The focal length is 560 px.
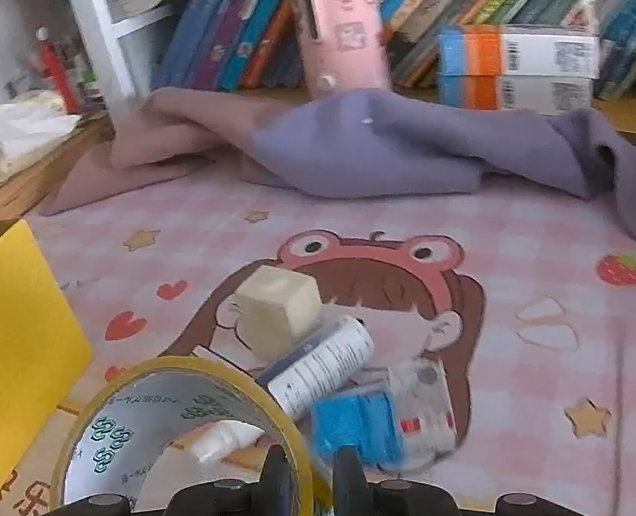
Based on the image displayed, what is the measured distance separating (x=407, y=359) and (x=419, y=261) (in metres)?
0.097

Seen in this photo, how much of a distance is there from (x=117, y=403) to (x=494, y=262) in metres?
0.300

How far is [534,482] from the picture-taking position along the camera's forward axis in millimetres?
241

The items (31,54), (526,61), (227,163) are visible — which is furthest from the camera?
(31,54)

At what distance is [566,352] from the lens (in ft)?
1.000

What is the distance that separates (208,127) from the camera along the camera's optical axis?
0.537 meters

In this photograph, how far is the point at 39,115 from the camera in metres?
0.574

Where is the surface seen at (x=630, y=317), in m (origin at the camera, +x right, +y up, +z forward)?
(0.196, -0.032, 0.317)

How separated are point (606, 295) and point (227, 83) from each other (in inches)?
20.41

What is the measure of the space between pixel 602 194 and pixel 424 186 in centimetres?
15.3

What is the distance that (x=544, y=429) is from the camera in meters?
0.265

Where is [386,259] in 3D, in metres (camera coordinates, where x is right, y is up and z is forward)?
(0.050, -0.001, 0.409)

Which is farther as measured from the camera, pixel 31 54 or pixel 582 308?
pixel 31 54

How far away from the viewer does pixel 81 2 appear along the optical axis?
59.2 centimetres

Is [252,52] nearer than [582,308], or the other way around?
[582,308]

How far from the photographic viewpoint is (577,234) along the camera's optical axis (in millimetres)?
395

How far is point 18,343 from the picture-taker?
1.012 feet

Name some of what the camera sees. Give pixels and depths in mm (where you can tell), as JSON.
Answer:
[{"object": "small packet", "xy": [422, 404], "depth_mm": 278}, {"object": "yellow tape roll", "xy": [182, 427]}, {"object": "pink box", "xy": [338, 24], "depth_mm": 499}]
